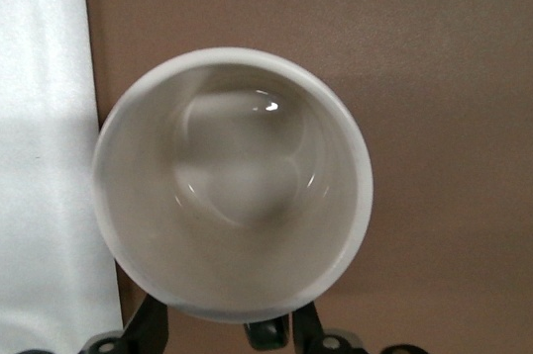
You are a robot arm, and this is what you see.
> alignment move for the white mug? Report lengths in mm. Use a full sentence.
To point right at the white mug, I need to shift 0 millimeters to the right and 50 millimeters up.
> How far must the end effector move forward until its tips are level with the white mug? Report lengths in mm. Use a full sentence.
The approach-axis offset between the TCP and the white mug is 46 millimeters.
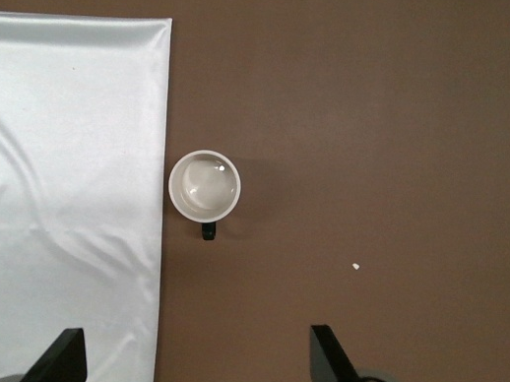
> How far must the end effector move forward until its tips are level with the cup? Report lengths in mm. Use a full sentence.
The approach-axis offset between the TCP and the cup is 424 millimeters.
